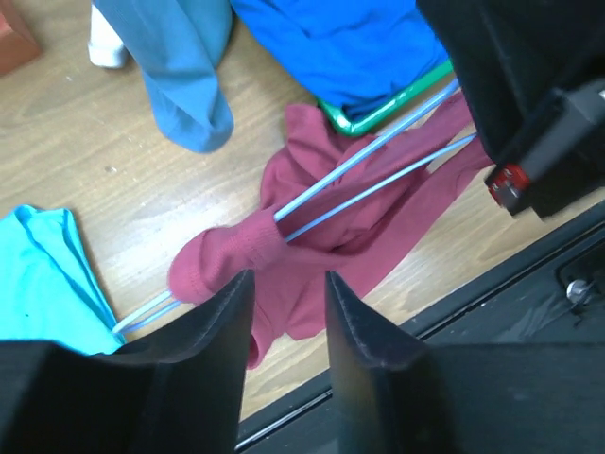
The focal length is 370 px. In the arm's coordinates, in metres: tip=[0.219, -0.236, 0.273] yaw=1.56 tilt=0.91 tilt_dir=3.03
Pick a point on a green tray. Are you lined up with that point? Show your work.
Green tray: at (345, 127)
Going straight down, the gripper lands at: (271, 256)
Offset right in the image ~ 0.068 m
Offset up in the image ~ 0.123 m
Image right, in the arm's axes = (cos(yaw), sin(yaw)) = (cos(1.56), sin(1.56)) = (0.011, 1.000)
Image up, in the arm's axes = (-sin(yaw), cos(yaw)) = (-1.000, 0.011)
Move = offset right * image right + offset up * image up = 0.068 * (0.011, 1.000) + 0.123 * (-1.000, 0.011) = (-0.122, 0.069) m
Goal = tip + move = (0.219, -0.236) + (-0.122, 0.069) = (0.097, -0.167) m
Length of the move = sqrt((-0.122)**2 + 0.069**2) = 0.140 m
Lined up (within 0.02 m)? 0.140 >= 0.02, so no
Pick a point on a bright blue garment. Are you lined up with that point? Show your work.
Bright blue garment: at (53, 302)
Going straight down, the gripper lands at: (271, 256)
Offset right in the image ~ -0.214 m
Offset up in the image ~ -0.041 m
Image right, in the arm's axes = (cos(yaw), sin(yaw)) = (cos(1.56), sin(1.56)) = (0.011, 1.000)
Image up, in the arm's axes = (-sin(yaw), cos(yaw)) = (-1.000, 0.011)
Move = offset right * image right + offset up * image up = -0.214 * (0.011, 1.000) + (-0.041) * (-1.000, 0.011) = (0.039, -0.214) m
Goal = tip + move = (0.219, -0.236) + (0.039, -0.214) = (0.258, -0.450) m
Length of the move = sqrt(0.039**2 + (-0.214)**2) = 0.218 m
Lined up (within 0.02 m)? 0.218 >= 0.02, so no
